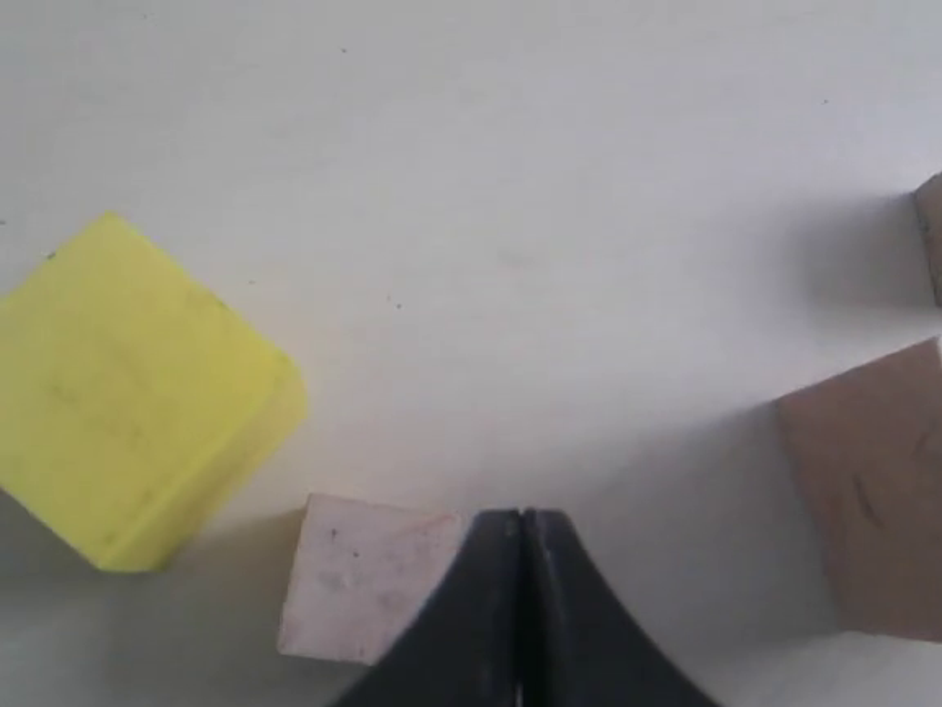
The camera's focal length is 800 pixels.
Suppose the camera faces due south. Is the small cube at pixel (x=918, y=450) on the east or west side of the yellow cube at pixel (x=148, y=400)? West
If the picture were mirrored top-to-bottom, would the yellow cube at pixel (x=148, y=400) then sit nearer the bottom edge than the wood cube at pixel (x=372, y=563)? Yes
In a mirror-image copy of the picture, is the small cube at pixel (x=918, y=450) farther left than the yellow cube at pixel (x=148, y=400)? Yes
